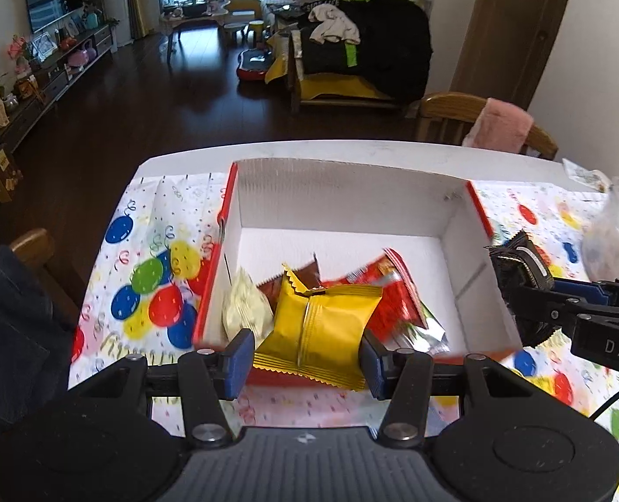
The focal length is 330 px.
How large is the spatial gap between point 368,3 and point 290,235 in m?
1.778

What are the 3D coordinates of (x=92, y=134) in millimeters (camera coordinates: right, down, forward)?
(-1516, -829, 1825)

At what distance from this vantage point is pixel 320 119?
1977 millimetres

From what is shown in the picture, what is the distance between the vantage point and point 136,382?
0.076 meters

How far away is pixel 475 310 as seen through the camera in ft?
1.072

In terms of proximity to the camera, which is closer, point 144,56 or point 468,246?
point 468,246

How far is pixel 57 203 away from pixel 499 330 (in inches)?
77.83

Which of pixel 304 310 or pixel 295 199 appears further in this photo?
pixel 295 199

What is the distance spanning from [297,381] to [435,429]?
0.478ft

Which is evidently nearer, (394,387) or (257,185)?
(394,387)

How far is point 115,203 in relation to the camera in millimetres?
1435

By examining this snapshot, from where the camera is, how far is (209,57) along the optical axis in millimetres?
2723

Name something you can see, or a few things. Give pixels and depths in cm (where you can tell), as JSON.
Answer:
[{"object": "brown packet", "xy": [305, 275]}, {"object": "yellow snack packet", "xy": [322, 324], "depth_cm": 14.3}, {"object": "pale cream packet", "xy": [243, 310], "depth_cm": 28.3}]

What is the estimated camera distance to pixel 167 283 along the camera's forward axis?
1.177 feet

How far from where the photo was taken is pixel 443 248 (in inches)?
16.64

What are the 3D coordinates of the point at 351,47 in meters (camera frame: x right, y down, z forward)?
(0.235, -1.133, 1.554)

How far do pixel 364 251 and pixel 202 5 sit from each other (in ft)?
10.644

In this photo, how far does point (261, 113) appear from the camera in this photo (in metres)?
1.999
